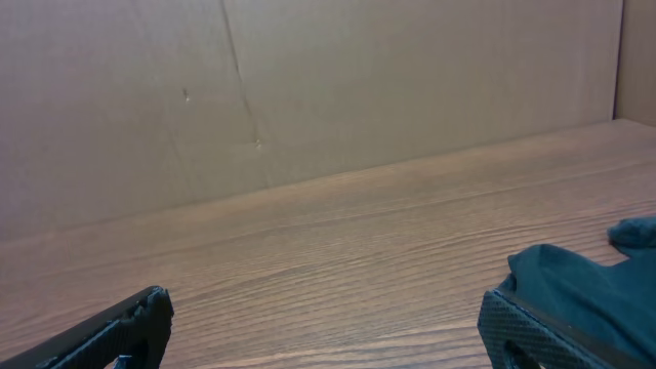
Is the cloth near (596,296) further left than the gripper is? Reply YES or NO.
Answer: NO
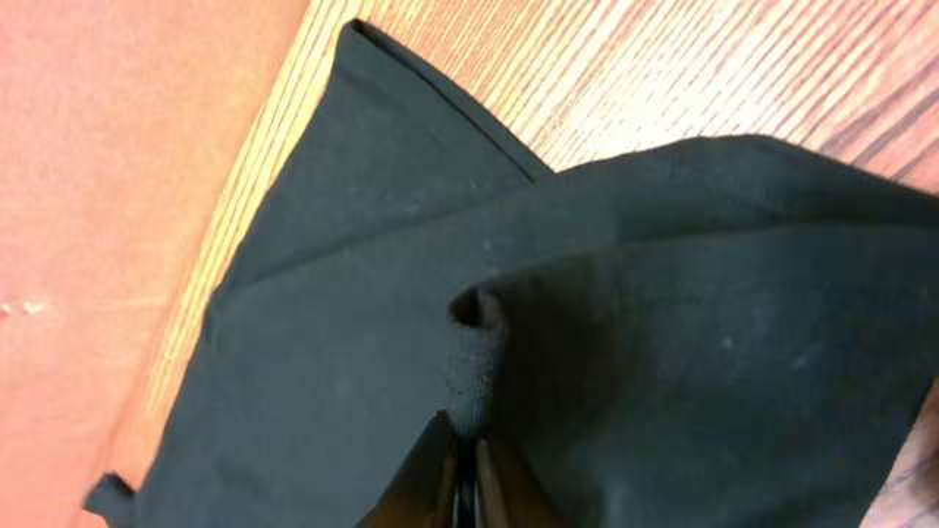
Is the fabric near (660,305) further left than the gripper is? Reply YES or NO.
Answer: NO
